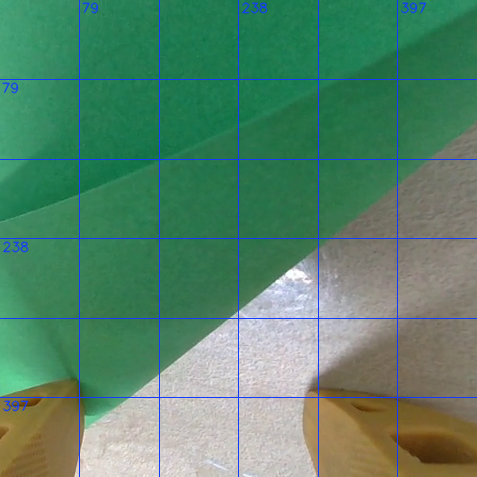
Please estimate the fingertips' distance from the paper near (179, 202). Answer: around 0.048 m
